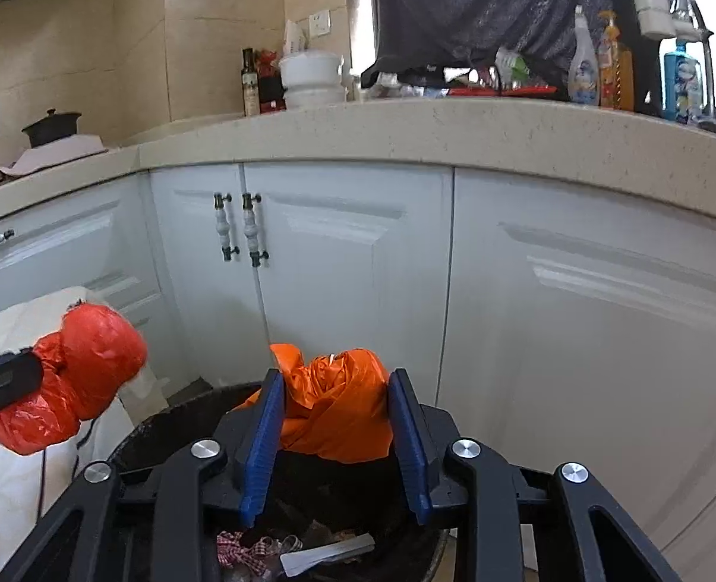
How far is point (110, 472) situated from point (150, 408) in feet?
1.868

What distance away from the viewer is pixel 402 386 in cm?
10.7

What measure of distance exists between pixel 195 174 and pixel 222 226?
0.138 metres

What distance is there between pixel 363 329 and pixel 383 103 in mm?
291

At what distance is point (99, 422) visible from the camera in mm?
252

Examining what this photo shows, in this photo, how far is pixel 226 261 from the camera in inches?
25.40

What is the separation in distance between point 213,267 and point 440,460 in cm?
68.4

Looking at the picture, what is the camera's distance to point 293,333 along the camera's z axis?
0.602 meters

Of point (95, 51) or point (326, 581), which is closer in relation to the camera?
point (326, 581)

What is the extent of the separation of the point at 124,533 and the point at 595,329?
0.370 m

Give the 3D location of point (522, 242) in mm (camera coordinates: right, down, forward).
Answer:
(156, -45, 320)

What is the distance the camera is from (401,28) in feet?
2.789

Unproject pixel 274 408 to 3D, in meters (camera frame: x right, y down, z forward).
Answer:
(-0.023, 0.033, 0.098)

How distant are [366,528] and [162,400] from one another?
446 millimetres

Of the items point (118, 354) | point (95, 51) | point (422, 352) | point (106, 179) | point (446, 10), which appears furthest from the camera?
point (95, 51)

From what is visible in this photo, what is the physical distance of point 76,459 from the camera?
0.175m

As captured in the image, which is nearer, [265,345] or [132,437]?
[132,437]

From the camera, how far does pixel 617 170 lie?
21.8cm

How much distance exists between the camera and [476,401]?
42.2 cm

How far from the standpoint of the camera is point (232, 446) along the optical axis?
0.264ft

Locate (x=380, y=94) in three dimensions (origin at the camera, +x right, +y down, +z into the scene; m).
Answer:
(0.066, -0.528, 0.886)

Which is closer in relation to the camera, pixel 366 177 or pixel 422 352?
pixel 366 177

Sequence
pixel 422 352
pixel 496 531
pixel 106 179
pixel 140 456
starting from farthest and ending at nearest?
pixel 106 179 → pixel 422 352 → pixel 140 456 → pixel 496 531
